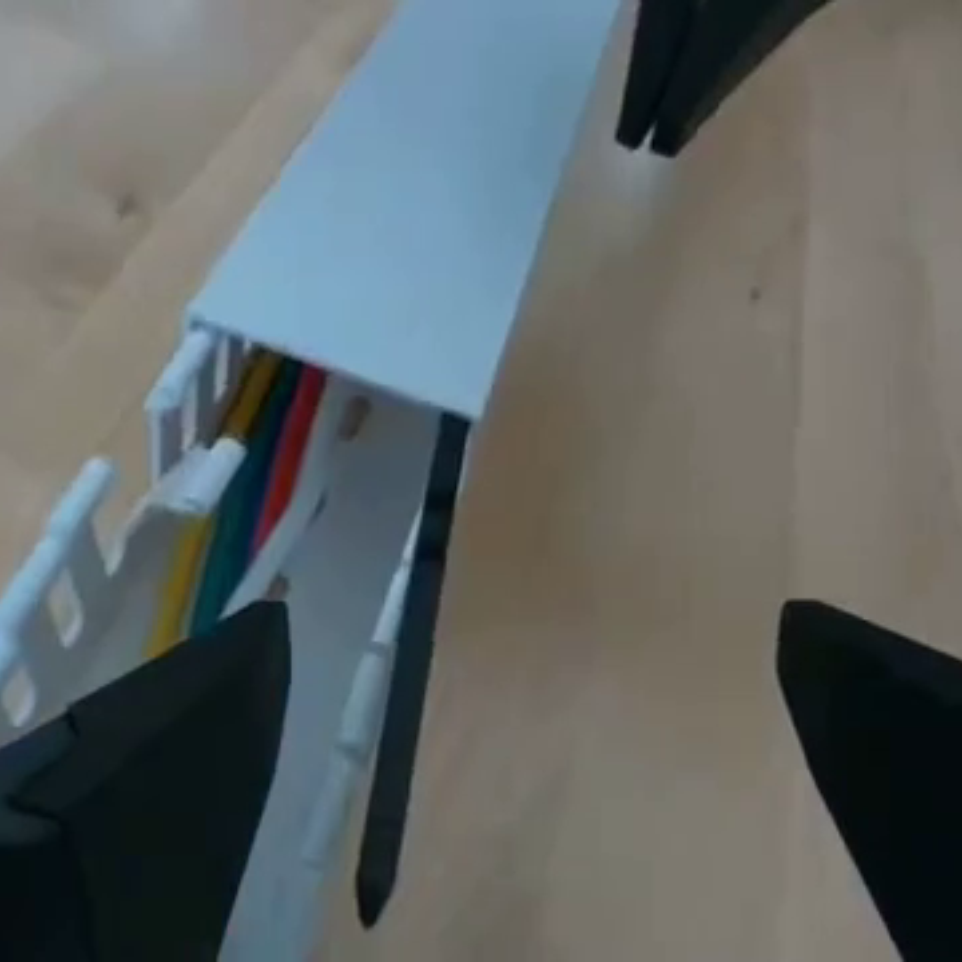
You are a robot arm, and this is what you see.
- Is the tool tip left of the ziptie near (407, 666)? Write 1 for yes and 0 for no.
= 0
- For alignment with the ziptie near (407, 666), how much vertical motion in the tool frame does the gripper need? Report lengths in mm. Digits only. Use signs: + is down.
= 5
